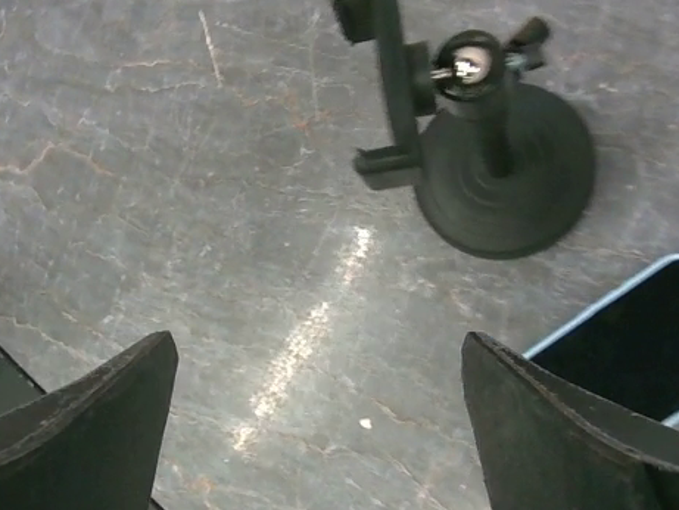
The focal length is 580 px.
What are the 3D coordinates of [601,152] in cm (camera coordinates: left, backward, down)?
(-16.0, -35.6, -6.3)

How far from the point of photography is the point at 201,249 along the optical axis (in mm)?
437

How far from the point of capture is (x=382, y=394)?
1.254 feet

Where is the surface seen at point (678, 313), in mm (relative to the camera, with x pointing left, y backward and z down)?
(-190, -324, 33)

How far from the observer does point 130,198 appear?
1.521 ft

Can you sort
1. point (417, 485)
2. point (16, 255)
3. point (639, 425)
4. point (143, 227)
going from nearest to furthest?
point (639, 425)
point (417, 485)
point (143, 227)
point (16, 255)

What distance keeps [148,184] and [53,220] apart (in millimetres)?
99

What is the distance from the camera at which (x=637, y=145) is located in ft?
1.15

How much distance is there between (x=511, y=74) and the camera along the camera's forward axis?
0.713ft

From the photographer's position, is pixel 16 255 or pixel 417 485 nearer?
pixel 417 485

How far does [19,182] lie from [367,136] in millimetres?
320

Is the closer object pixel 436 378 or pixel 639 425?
pixel 639 425

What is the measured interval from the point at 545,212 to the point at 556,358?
3.42 inches

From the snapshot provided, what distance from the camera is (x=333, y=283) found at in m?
0.40

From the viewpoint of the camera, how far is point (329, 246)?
405 millimetres

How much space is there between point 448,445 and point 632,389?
114mm

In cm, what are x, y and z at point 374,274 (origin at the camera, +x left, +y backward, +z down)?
(-2.4, -39.3, 1.4)

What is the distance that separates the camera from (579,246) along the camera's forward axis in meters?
0.35

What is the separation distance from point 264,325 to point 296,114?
156mm

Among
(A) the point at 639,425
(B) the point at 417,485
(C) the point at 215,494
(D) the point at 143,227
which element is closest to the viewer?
(A) the point at 639,425

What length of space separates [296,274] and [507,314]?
0.478ft

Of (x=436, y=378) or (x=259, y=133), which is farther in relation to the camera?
(x=259, y=133)

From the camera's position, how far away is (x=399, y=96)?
19.9 cm
